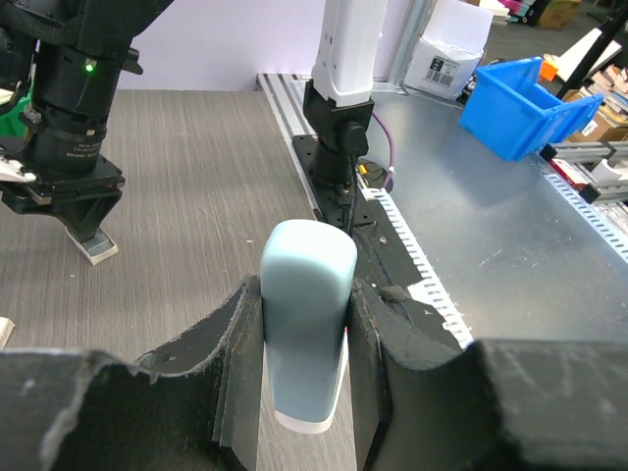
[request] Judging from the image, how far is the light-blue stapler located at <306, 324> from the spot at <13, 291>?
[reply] approximately 15.4 inches
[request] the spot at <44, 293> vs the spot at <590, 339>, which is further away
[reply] the spot at <590, 339>
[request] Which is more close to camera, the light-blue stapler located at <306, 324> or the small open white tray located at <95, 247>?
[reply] the light-blue stapler
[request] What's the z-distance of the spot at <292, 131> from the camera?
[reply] approximately 25.5 inches
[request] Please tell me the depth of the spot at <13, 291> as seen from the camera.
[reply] approximately 14.9 inches
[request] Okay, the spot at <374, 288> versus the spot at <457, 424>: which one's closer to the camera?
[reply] the spot at <457, 424>
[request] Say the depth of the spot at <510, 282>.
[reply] approximately 20.3 inches
